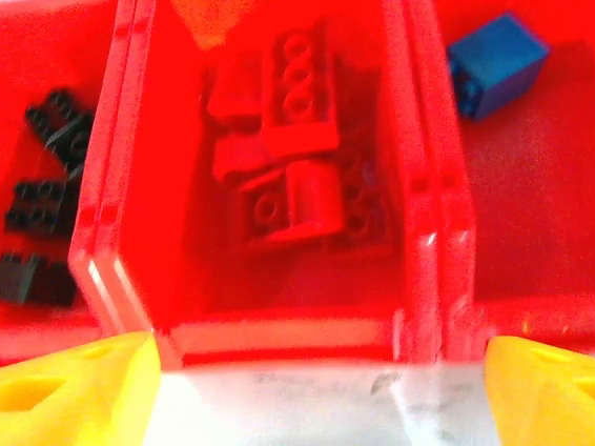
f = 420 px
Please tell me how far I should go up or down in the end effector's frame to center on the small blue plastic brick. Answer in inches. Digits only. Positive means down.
-1.9
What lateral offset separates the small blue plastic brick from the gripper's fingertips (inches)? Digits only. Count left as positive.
-3.3
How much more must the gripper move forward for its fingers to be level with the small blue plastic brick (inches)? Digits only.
5.5
